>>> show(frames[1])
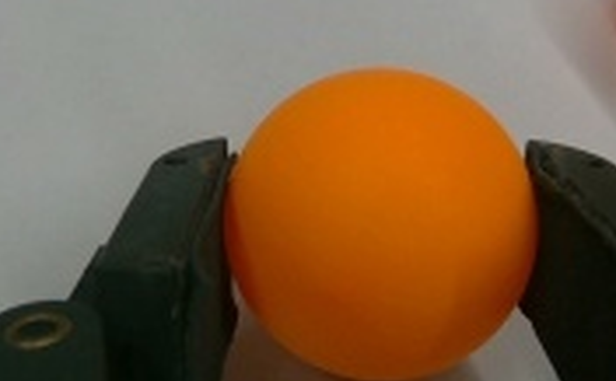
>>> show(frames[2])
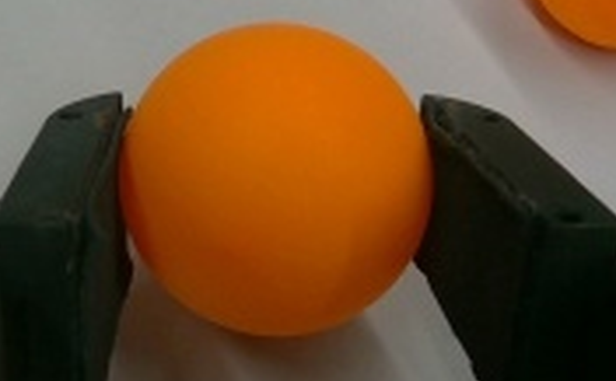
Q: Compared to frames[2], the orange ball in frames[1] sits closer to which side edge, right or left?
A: Right
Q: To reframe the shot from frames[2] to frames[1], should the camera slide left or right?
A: Left
